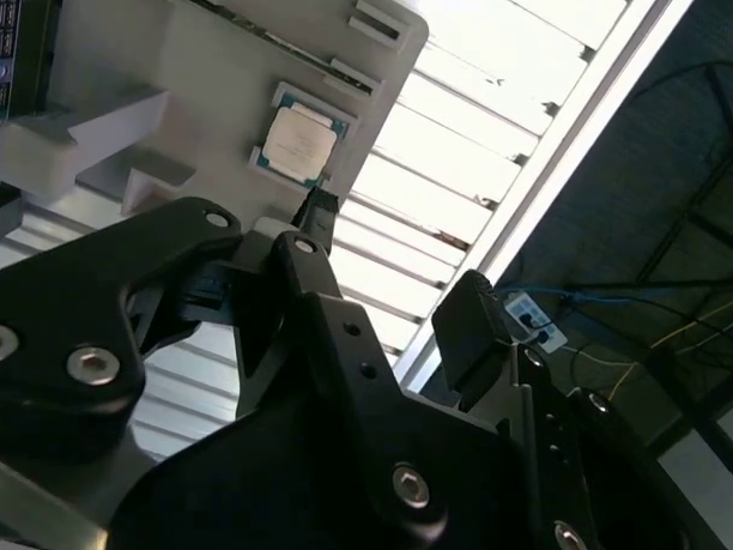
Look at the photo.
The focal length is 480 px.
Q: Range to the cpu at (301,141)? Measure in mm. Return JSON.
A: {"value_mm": 325}
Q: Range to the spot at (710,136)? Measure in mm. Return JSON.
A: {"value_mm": 1144}
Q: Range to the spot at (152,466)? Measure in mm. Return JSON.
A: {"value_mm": 64}
